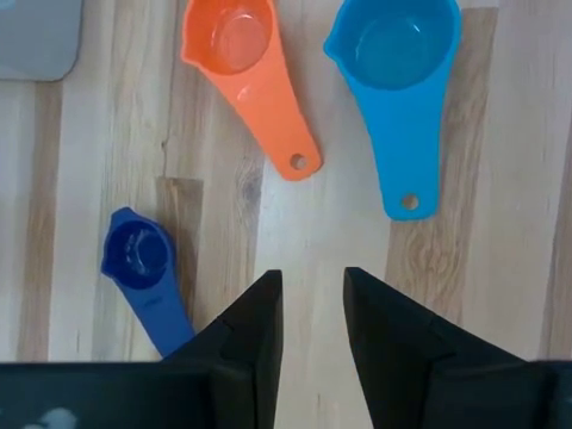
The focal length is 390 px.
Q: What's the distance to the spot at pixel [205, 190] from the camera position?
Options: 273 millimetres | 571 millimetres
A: 273 millimetres
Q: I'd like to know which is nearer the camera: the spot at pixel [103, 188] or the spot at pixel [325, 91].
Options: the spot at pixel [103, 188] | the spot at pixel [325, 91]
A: the spot at pixel [325, 91]
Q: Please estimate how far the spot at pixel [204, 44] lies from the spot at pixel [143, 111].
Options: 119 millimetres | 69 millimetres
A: 69 millimetres
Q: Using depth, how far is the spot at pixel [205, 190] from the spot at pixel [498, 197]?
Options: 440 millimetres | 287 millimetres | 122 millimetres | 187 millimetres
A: 187 millimetres
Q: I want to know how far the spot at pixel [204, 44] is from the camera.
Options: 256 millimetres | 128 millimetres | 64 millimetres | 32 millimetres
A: 256 millimetres
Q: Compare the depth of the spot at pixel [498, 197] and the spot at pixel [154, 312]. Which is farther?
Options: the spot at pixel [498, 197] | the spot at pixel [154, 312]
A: the spot at pixel [154, 312]
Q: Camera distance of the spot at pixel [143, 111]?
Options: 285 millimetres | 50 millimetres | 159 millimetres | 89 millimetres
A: 285 millimetres
